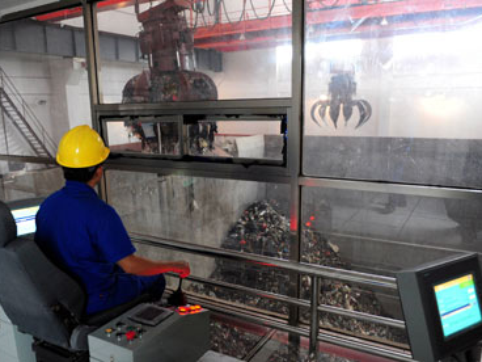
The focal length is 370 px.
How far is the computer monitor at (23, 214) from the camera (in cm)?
229.9
